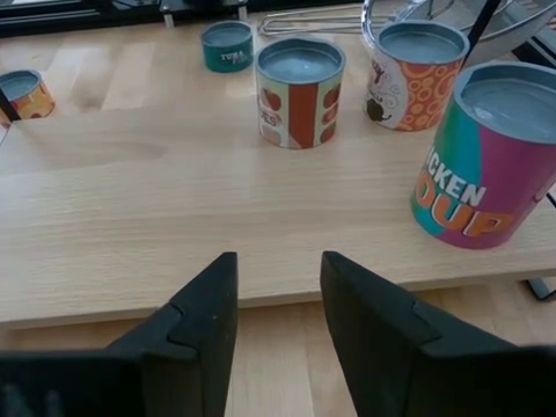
The tomato-labelled can near (22,85) sits 17 in from the gripper's fingertips.
The gripper's remaining advance to be level with the red-patterned can near (421,48) is 8 in.
Looking through the wrist camera, the vertical separation between the gripper's forward line and the red-patterned can near (421,48) is 3 in up.
To point right at the green-and-red labelled can near (300,65), I need to shift 1 in to the right and 2 in up.
In camera coordinates, the green-and-red labelled can near (300,65) has a depth of 11 in.
